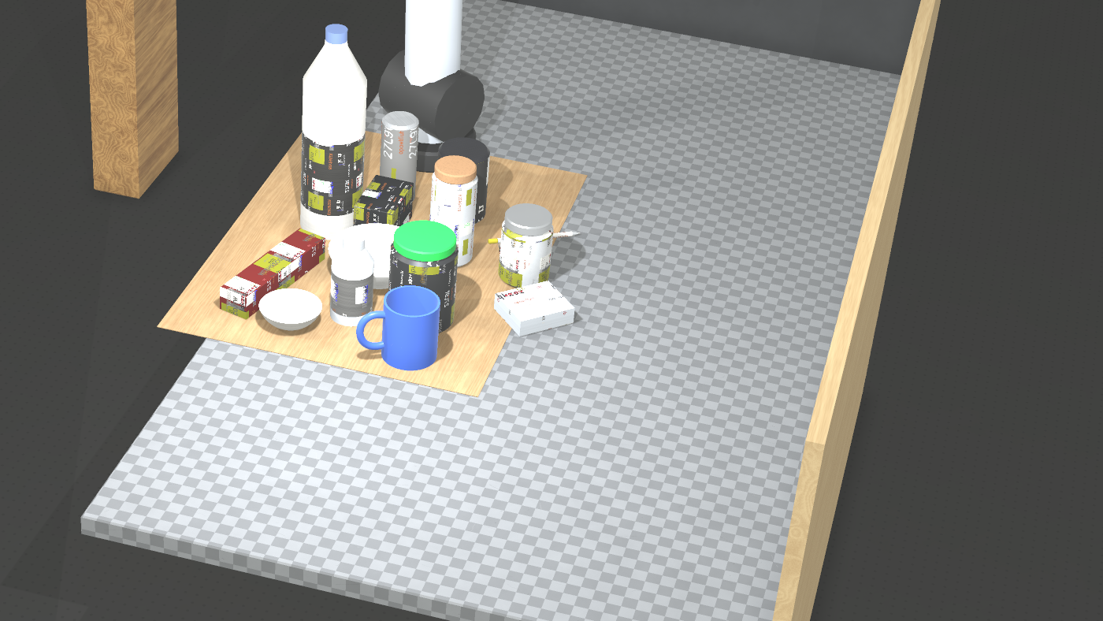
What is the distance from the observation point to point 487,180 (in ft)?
10.271

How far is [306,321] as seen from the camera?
2.870m

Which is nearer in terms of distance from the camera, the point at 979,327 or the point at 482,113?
the point at 482,113

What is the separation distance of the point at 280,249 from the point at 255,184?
1.519 metres

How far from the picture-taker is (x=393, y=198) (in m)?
3.080

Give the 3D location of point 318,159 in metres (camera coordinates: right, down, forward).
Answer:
(-0.323, -0.209, 3.017)

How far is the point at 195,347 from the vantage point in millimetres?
3987

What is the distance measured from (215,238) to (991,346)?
153.3cm

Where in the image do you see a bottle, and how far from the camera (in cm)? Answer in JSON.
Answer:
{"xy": [332, 137], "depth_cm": 299.4}

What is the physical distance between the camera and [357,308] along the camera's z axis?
2899mm

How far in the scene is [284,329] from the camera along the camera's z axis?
113.24 inches

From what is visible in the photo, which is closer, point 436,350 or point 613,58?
point 436,350

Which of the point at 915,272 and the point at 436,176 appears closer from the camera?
the point at 436,176

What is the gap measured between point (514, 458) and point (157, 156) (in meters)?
1.959

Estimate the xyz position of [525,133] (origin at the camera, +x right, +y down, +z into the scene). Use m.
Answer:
(-0.040, -0.276, 3.390)

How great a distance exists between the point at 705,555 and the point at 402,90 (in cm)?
98.3

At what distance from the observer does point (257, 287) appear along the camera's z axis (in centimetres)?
290.8

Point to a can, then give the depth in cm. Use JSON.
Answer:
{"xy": [399, 146], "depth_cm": 311.7}

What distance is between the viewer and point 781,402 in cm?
285.1
